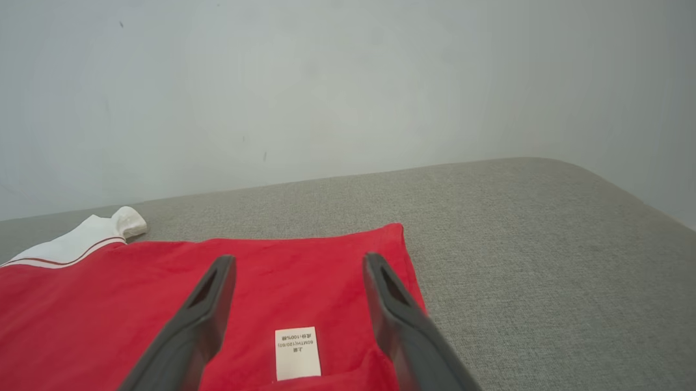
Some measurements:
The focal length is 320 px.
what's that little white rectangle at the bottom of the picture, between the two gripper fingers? it's a label with small dark printed writing on it.
Please check if the label seen at 298,354's width goes beyond 4.5 cm. No
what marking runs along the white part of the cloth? there's a thin red stripe running along near its edge.
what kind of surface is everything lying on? it's a flat grey surface that looks like it's covered in fabric, with a pale wall behind it.
Of the two, the label seen at 298,354 and the shirt seen at 121,302, which one is farther back? the shirt
